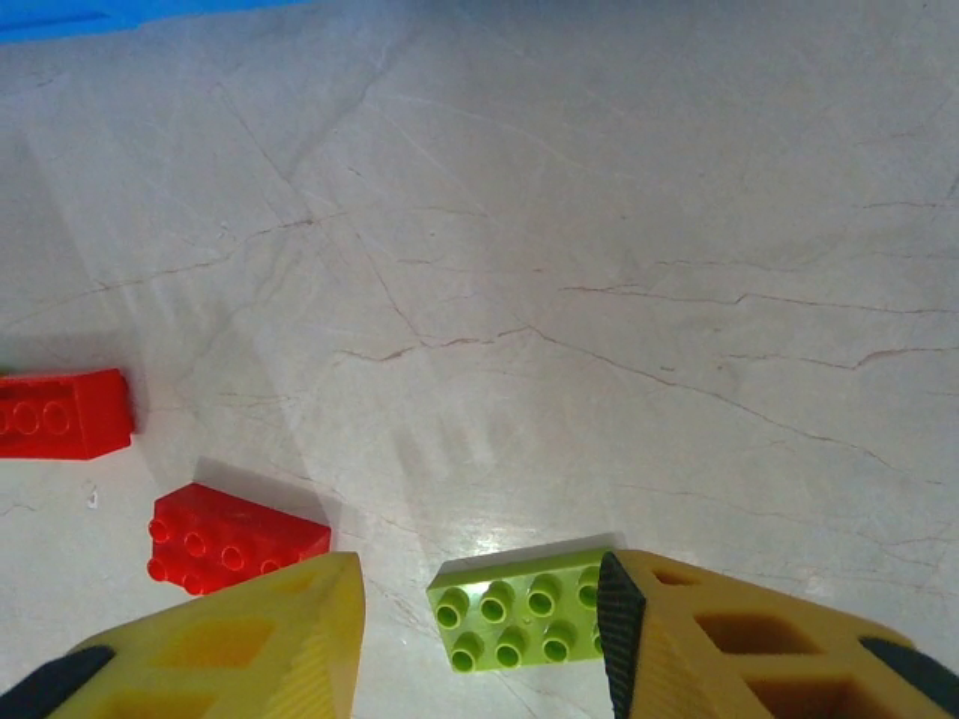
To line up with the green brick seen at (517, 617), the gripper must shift right.
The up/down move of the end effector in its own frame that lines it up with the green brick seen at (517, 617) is 8 cm down.
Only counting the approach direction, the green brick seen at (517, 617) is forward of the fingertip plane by 6 cm.
